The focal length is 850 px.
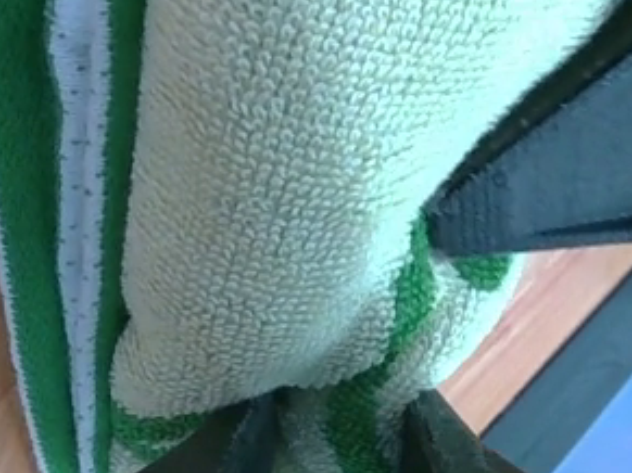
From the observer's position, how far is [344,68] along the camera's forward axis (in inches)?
3.55

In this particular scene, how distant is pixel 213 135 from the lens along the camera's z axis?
9.8cm

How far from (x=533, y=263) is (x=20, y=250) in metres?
0.209

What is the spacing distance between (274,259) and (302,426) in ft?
0.128

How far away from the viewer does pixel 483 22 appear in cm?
9.0

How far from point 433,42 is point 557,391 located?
33.3 cm

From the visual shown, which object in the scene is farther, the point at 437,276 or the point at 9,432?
the point at 9,432

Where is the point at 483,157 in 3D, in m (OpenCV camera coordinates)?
(0.021, -0.010, 0.106)

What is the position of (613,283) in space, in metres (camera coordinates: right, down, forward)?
(0.138, 0.022, 0.388)

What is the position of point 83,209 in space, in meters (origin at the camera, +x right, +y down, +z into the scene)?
(-0.032, -0.004, 0.117)

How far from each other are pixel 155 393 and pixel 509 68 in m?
0.068

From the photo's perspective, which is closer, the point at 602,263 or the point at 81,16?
the point at 81,16

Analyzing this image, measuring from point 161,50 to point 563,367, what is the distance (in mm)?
324

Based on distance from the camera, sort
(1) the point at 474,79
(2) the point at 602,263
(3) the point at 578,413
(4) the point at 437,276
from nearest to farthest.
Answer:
(1) the point at 474,79 → (4) the point at 437,276 → (2) the point at 602,263 → (3) the point at 578,413

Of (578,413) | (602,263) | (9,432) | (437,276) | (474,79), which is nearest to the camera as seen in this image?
(474,79)

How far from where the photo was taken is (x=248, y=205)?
0.102m

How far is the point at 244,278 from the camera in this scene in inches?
4.26

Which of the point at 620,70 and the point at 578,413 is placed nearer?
the point at 620,70

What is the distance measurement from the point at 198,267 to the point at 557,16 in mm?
53

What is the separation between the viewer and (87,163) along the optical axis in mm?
111

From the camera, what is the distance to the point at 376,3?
86 millimetres

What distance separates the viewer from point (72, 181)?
4.54 inches

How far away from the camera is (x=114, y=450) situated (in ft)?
0.464
